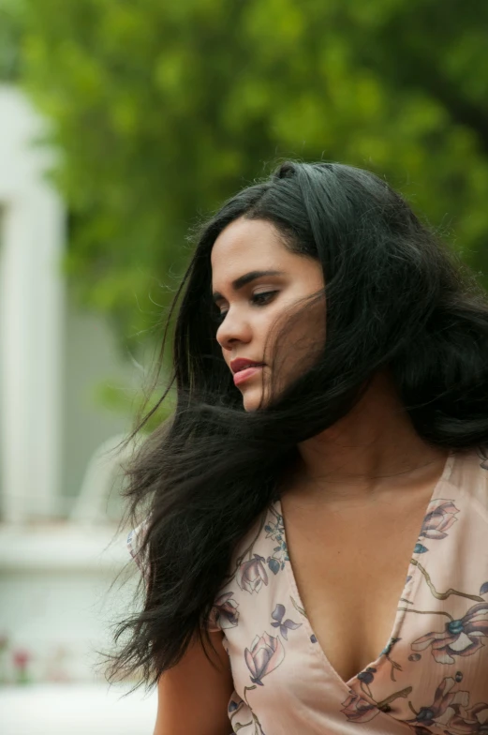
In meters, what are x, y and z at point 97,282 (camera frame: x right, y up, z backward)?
(-0.84, 0.49, -13.38)

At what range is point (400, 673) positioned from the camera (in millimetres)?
3373

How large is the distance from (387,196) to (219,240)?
0.96 feet

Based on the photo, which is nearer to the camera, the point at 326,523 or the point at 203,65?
the point at 326,523

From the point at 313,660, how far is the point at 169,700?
21.1 inches

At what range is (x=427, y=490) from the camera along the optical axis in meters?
3.68

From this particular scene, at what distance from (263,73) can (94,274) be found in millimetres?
4369

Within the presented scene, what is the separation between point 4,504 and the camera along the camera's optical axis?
60.7 ft

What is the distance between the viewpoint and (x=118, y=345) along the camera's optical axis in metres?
16.0

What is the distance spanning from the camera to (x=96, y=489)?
58.2 feet

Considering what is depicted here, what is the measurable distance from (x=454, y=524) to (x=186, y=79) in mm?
6899

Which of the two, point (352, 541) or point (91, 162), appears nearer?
point (352, 541)

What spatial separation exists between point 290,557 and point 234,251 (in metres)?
0.50

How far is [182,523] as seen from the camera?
3844 millimetres

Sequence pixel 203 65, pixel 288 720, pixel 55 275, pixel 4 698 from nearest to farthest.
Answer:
1. pixel 288 720
2. pixel 4 698
3. pixel 203 65
4. pixel 55 275

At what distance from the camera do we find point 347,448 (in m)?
3.80

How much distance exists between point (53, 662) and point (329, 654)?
280 inches

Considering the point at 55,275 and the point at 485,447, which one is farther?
the point at 55,275

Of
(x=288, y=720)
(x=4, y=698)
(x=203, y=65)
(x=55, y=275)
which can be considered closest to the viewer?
(x=288, y=720)

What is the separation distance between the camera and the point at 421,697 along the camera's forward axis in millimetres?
3375

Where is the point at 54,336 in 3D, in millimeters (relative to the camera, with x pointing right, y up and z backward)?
(-1558, 258, -19200)

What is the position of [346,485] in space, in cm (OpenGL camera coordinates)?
(17, -19, -378)

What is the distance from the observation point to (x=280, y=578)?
3658mm
